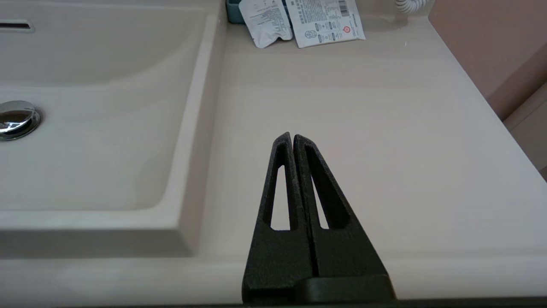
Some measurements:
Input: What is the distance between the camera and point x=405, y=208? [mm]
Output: 281
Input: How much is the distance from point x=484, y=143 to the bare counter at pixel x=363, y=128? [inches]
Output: 6.0
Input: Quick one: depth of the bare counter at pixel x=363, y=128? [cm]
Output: 34.4
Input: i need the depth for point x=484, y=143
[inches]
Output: 13.2
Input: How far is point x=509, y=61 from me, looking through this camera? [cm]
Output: 65.1
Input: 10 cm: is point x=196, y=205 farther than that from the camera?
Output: Yep
